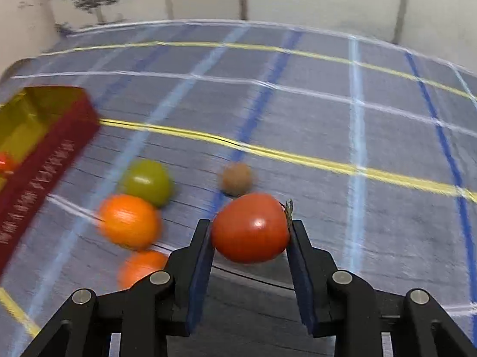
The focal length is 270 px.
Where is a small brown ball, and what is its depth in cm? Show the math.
Position in the image: (236, 180)
Endpoints: (220, 180), (254, 180)
Size in pixels = 254 - 220 = 34 px
Actual size ≈ 2.4 cm
Distance = focal length · actual size / size in pixels = 270 · 2.4 / 34 = 19.1 cm
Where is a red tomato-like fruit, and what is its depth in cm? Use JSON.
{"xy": [251, 228], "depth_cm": 10.1}
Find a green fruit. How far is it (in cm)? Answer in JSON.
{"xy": [147, 183], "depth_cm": 17.3}
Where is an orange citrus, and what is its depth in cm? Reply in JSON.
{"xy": [129, 220], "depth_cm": 14.8}
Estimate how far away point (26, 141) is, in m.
0.26
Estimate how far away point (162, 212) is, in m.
0.19
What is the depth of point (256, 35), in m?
0.43
